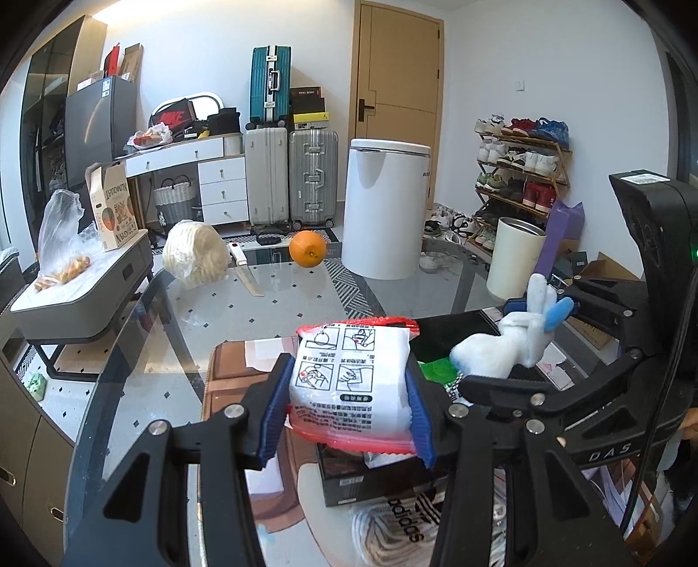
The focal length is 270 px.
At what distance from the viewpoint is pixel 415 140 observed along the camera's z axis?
87.81 inches

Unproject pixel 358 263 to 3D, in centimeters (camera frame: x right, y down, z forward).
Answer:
(1.8, -4.5, 44.8)

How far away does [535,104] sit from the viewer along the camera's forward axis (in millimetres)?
1139

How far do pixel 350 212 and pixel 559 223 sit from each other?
4.286ft

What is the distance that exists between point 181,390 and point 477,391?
0.869 feet

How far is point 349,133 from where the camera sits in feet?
6.783

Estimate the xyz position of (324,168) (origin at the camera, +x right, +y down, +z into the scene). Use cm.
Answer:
(-16.0, -84.5, 173.2)

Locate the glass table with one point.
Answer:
[262, 305]

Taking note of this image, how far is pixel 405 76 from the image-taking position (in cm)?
184.9

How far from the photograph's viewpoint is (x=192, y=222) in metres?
0.387

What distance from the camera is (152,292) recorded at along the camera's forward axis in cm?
37.4

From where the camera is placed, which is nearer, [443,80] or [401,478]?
[401,478]

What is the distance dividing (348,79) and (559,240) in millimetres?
2033

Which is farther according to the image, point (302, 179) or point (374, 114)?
point (374, 114)

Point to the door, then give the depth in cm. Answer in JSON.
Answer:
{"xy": [399, 74], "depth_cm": 183.2}

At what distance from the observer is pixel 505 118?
143.8 cm

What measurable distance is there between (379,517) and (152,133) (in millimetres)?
2211

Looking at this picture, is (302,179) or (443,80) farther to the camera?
(443,80)

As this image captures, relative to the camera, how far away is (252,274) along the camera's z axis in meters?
0.437
